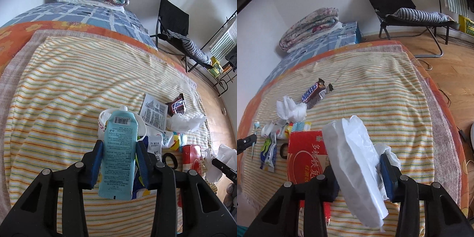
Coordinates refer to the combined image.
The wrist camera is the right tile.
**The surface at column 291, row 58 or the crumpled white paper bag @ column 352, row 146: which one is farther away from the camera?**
the surface at column 291, row 58

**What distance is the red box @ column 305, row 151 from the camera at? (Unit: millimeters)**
158 mm

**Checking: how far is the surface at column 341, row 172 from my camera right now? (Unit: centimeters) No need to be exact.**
7 cm

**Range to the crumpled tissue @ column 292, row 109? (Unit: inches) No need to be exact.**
7 in

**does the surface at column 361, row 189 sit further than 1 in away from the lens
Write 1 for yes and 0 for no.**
1

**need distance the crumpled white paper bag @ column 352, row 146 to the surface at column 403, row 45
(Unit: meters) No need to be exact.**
0.39 m

